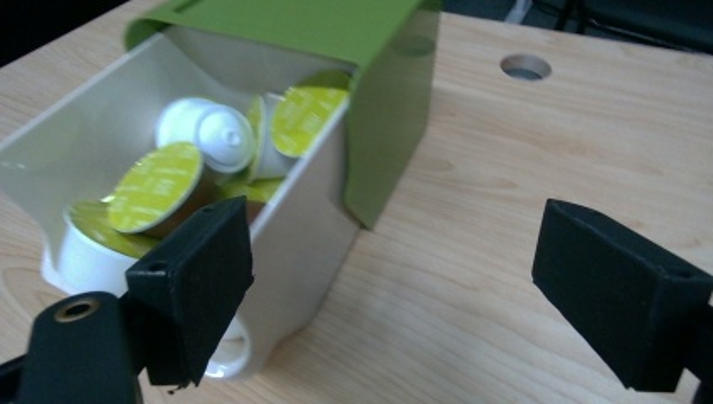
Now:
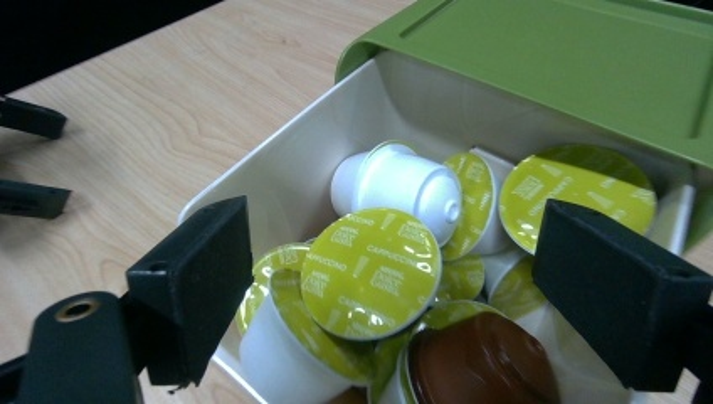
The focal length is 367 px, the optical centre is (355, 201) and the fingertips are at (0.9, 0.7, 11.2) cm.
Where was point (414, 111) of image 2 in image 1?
[223, 74]
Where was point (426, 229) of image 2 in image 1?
[196, 149]
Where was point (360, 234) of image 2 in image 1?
[153, 164]
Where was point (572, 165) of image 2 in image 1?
[314, 86]
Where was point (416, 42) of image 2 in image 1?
[191, 15]
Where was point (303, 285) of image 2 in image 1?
[110, 208]
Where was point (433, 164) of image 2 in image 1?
[218, 106]
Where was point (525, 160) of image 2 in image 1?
[288, 91]
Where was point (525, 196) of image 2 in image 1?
[285, 116]
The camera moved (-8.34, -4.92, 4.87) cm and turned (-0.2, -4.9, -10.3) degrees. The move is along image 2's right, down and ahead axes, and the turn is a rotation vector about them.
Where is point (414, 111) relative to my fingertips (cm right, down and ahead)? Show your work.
Match in image 1: (223, 74)
Lens distortion: small
Corrected for the turn = (223, 74) rotated by (0.2, 4.9, 10.3) degrees = (281, 57)
Disparity in x = 281 - 414 = -133 px
Pixels from centre = 281 - 355 = -74 px
Depth = (focal length * move right - pixels from centre * move ahead) / disparity = (367 * (-8.34) - (-74) * 4.87) / (-133) = (-3060.78 - (-360.38)) / (-133) = -2700.4 / (-133) = 20.3 cm
Right of the camera = (x - centre x) * depth / focal length = (414 - 355) * 20.3 / 367 = 3.3 cm
Down from the camera = (y - centre y) * depth / focal length = (111 - 201) * 20.3 / 367 = -5.0 cm
From the fingertips = (right, down, depth) - fingertips = (3.3, -5.0, 20.3) - (0.9, 0.7, 11.2) = (2.4, -5.7, 9.1) cm
Between the fingers? no
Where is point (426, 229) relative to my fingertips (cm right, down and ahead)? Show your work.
Match in image 1: (196, 149)
Lens distortion: small
Corrected for the turn = (196, 149) rotated by (0.2, 4.9, 10.3) degrees = (243, 125)
Disparity in x = 243 - 426 = -183 px
Pixels from centre = 243 - 355 = -112 px
Depth = (focal length * move right - pixels from centre * move ahead) / disparity = (367 * (-8.34) - (-112) * 4.87) / (-183) = (-3060.78 - (-545.44)) / (-183) = -2515.34 / (-183) = 13.7 cm
Right of the camera = (x - centre x) * depth / focal length = (426 - 355) * 13.7 / 367 = 2.7 cm
Down from the camera = (y - centre y) * depth / focal length = (229 - 201) * 13.7 / 367 = 1.0 cm
From the fingertips = (right, down, depth) - fingertips = (2.7, 1.0, 13.7) - (0.9, 0.7, 11.2) = (1.8, 0.3, 2.5) cm
Between the fingers? no
